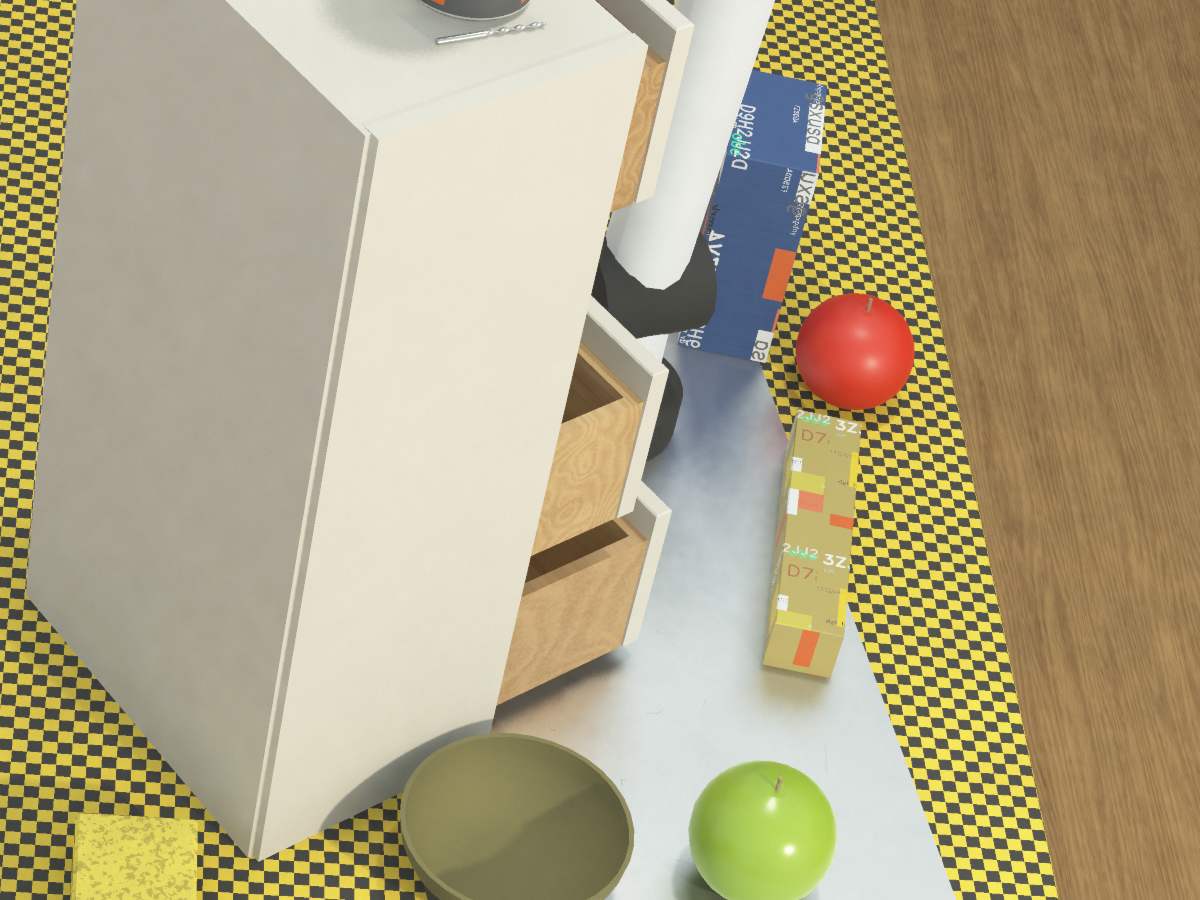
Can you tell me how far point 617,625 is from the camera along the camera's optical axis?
2.023 meters

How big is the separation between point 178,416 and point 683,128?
1.277 feet

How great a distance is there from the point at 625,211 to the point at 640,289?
0.179 feet

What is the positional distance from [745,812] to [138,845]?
335 millimetres

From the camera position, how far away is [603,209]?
1693 millimetres

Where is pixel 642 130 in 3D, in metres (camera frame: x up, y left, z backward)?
(0.161, -0.021, -1.704)

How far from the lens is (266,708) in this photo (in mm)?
1809

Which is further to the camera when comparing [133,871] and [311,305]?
[133,871]

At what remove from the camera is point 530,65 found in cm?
160.0

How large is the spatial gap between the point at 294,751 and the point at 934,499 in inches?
21.60

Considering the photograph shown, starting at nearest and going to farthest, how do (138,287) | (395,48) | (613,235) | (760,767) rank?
(395,48), (138,287), (760,767), (613,235)

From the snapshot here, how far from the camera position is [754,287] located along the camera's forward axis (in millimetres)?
2229

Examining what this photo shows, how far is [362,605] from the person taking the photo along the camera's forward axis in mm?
1785

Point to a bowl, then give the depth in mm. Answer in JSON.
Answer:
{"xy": [515, 822], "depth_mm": 1935}

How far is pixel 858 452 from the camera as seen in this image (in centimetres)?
216.6

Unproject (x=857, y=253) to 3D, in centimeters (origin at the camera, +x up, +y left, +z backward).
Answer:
(13.8, -18.1, -237.6)

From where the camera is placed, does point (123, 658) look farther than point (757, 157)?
No

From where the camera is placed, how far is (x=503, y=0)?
1609mm
